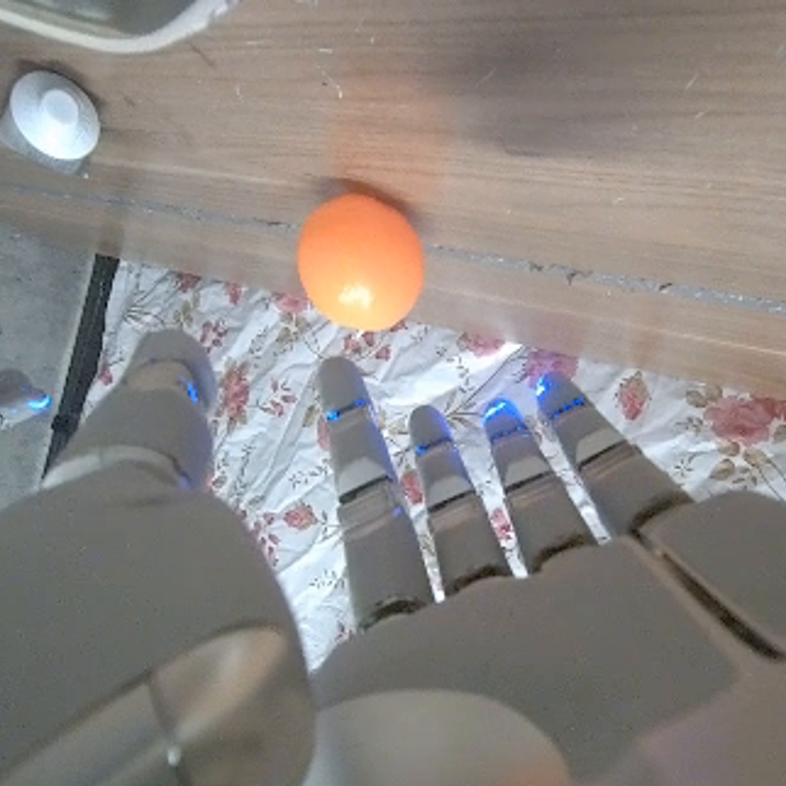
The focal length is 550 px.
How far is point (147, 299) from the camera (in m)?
0.85
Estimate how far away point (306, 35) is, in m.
0.20
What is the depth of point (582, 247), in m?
0.32
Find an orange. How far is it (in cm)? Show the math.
Location: (360, 245)
Edge pixels: (316, 306), (404, 218)
Size in the image = √((404 − 316)² + (306 − 218)²) = 124 px
True size ≈ 7.0 cm
Distance = focal length × true size ÷ size in the image = 550 × 7.0 ÷ 124 = 31.0 cm
